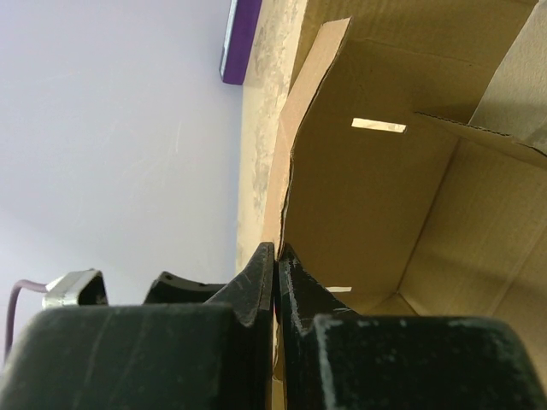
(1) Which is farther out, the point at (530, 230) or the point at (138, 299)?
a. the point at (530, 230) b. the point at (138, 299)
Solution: b
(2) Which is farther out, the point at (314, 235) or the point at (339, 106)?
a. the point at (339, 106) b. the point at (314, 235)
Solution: b
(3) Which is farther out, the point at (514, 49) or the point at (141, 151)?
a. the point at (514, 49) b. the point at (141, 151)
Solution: b
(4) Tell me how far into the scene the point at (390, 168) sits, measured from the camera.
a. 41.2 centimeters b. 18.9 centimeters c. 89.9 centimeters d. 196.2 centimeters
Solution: b
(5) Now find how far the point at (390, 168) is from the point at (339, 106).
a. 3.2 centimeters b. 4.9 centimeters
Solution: b
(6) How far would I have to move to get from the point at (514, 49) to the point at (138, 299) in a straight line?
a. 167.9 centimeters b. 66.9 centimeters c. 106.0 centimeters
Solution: b
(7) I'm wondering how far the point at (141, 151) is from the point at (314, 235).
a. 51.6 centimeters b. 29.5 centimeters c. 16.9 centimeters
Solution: a
